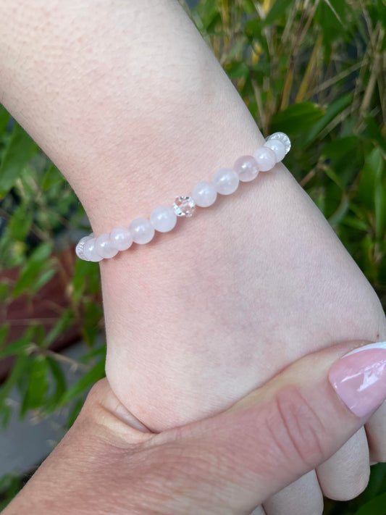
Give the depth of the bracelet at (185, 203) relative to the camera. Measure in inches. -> Roughly 6.5 inches
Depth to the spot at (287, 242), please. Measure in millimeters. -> Roughly 171 millimeters
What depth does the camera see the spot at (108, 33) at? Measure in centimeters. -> Roughly 15.3 centimeters
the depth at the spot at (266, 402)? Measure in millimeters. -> Roughly 163 millimeters
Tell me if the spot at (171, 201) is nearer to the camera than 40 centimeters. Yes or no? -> Yes
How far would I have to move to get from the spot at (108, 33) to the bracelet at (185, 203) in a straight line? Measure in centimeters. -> Roughly 4.6 centimeters
